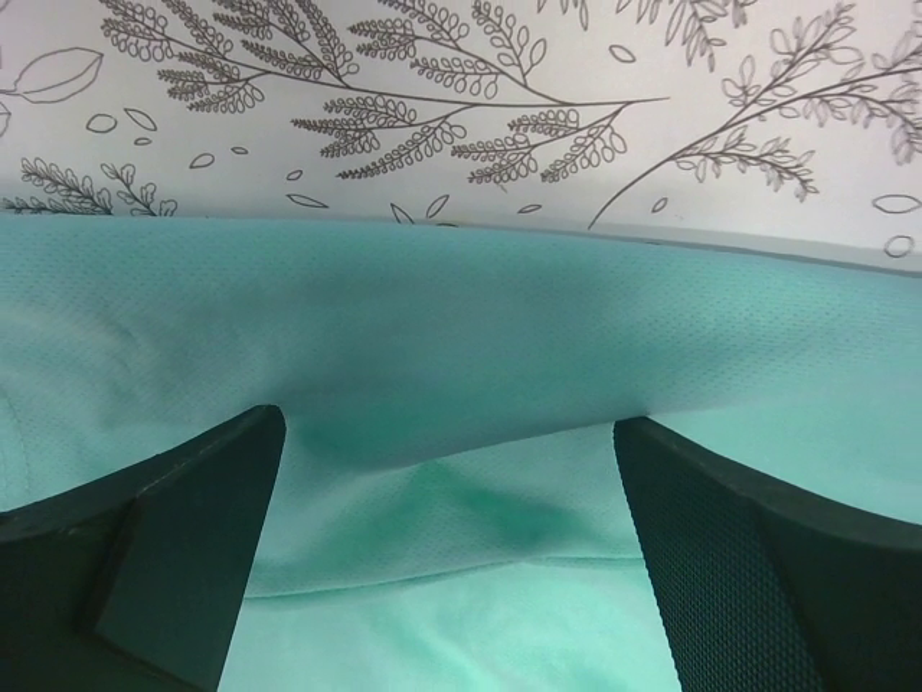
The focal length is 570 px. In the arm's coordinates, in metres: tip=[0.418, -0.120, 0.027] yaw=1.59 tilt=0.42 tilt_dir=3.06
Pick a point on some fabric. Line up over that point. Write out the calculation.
Fabric: pixel (725, 123)
Where the gripper would land: (444, 419)
Offset right in the picture ≈ 0.061 m
Offset up in the picture ≈ 0.073 m
Picture right, in the arm's axes = (cos(yaw), sin(yaw)) = (cos(1.59), sin(1.59)) = (-0.019, 1.000)
Picture up, in the arm's axes = (-sin(yaw), cos(yaw)) = (-1.000, -0.019)
Move = offset right * picture right + offset up * picture up = 0.061 * (-0.019, 1.000) + 0.073 * (-1.000, -0.019) = (-0.074, 0.060) m
Target = tip + move = (0.418, -0.120) + (-0.074, 0.060) = (0.344, -0.060) m
Length of the move = sqrt((-0.074)^2 + 0.060^2) = 0.095 m
Lined up to begin with (within 0.02 m)? 0.095 >= 0.02, so no
